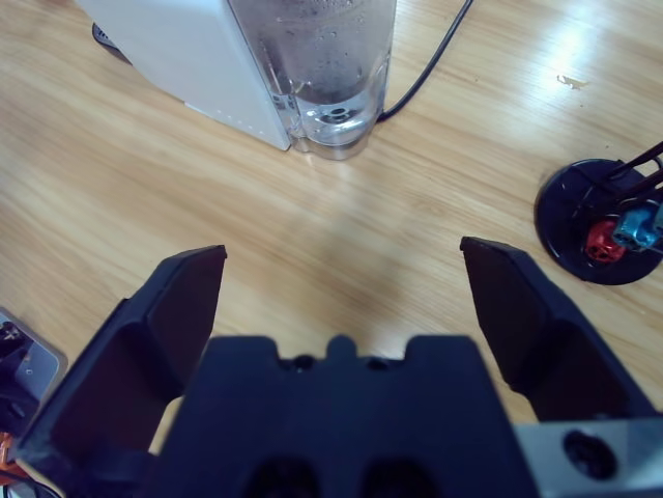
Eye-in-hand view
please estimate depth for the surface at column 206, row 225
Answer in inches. 11.6 inches
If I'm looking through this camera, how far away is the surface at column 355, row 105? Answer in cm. 22.8 centimetres
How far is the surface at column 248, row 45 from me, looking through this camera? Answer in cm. 18.4 centimetres
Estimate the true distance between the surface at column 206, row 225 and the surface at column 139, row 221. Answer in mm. 69 millimetres
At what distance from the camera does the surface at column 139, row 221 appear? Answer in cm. 30.0 centimetres
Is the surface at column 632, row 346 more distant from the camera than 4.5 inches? yep
